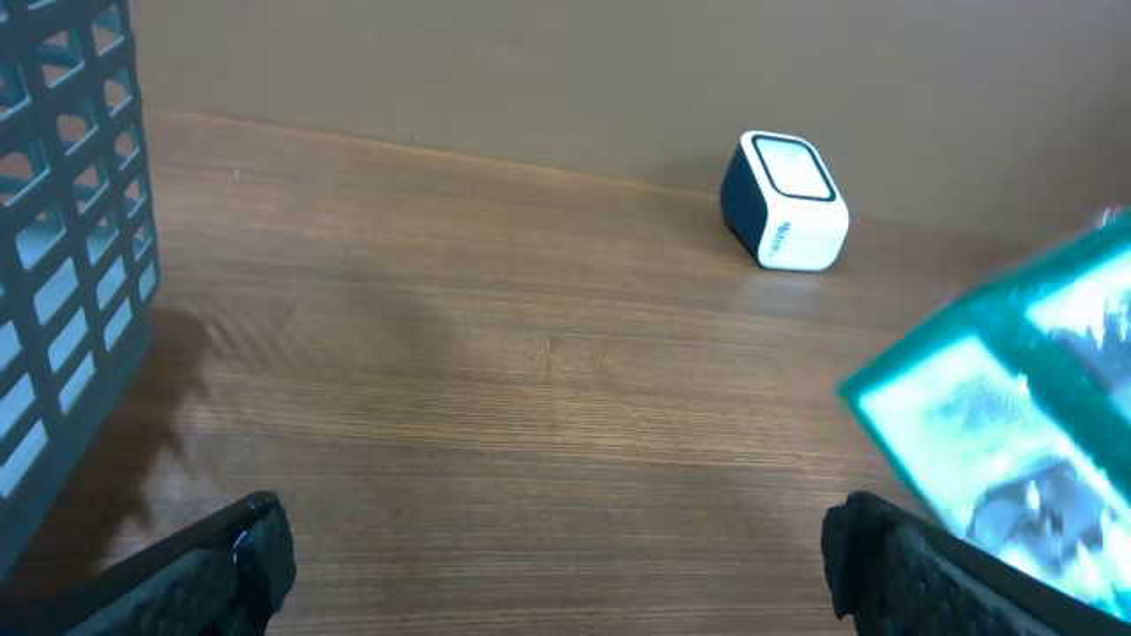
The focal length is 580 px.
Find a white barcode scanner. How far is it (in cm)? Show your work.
Position in the image: (783, 204)
Edge pixels: (721, 200), (842, 200)
Apparent size = 842 - 721 = 121 px
Actual size ≈ 11.1 cm
Distance = focal length · actual size / apparent size = 580 · 11.1 / 121 = 53.2 cm
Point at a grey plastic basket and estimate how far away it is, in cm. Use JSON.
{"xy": [80, 272], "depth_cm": 23.0}
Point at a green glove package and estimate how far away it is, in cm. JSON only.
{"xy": [992, 403], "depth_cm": 22.6}
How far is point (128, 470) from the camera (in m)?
0.253
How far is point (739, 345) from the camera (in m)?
0.426
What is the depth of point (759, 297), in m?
0.490
